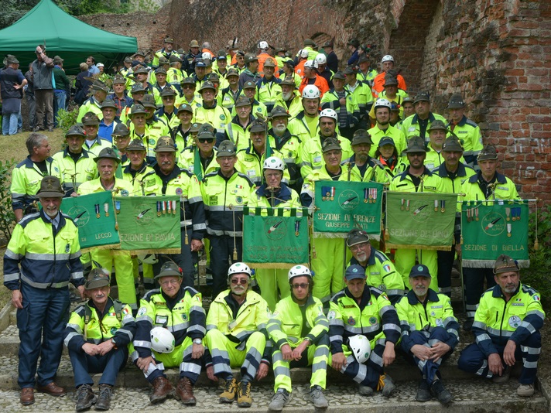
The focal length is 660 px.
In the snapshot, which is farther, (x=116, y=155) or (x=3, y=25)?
(x=3, y=25)

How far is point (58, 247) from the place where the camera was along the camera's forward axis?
24.0 feet

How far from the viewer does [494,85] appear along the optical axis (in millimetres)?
10177

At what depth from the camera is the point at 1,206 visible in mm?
11279

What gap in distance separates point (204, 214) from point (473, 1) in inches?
229

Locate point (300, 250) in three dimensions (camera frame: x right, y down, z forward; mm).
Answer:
(312, 544, 8215)

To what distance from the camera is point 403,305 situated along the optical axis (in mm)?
7633

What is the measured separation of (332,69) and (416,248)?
760 centimetres

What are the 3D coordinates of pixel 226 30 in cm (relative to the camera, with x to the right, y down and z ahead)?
(-218, -780, 2924)

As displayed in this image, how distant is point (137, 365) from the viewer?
7.21 metres

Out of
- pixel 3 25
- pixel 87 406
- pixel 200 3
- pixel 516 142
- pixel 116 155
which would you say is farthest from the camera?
pixel 200 3

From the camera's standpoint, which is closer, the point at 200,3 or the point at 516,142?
the point at 516,142

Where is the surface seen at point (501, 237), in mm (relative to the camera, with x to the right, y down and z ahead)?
(2841, 395, 8351)

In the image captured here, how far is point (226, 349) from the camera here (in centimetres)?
739

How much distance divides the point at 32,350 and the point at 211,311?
200cm

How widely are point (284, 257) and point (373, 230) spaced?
1.23 metres

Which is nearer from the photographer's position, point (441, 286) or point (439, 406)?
point (439, 406)

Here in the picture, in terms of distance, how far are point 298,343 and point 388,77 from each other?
20.0 feet

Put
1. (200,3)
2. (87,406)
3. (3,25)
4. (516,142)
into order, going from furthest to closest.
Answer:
(200,3) → (3,25) → (516,142) → (87,406)

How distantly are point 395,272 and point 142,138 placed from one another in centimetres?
498

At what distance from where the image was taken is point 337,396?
7.27 metres

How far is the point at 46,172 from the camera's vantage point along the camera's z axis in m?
8.73

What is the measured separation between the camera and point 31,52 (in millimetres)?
20406
